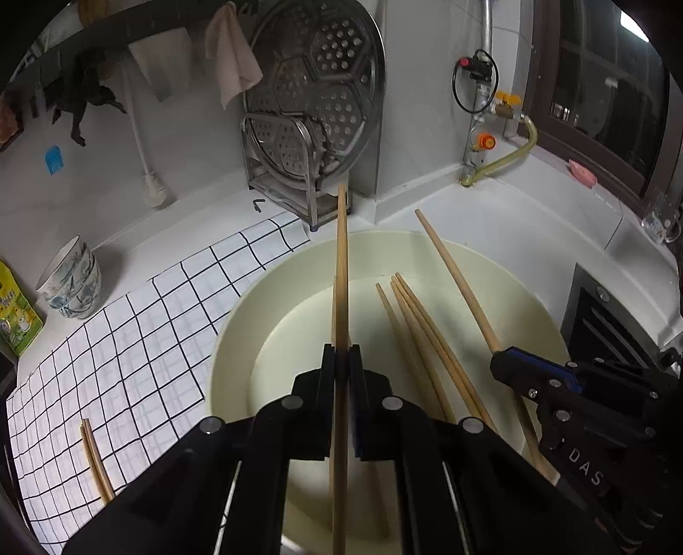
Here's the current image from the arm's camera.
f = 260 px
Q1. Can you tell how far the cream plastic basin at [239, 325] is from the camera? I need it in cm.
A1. 19.5

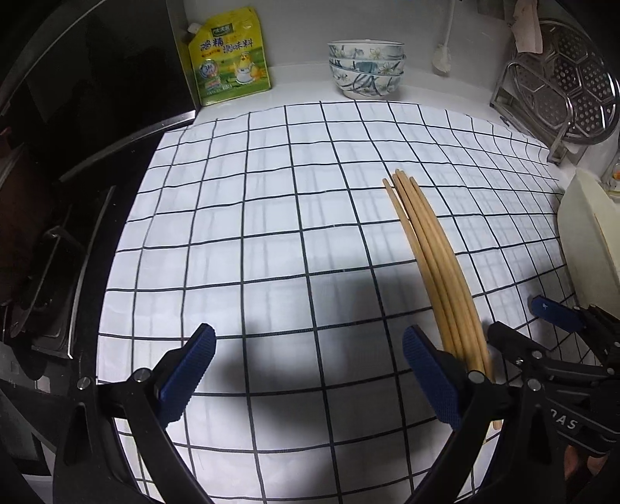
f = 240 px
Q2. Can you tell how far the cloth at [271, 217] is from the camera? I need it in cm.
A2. 19.3

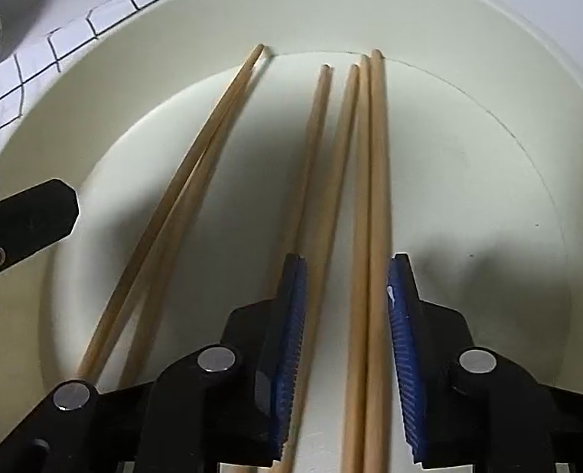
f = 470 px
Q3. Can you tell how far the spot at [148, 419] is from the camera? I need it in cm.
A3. 7.0

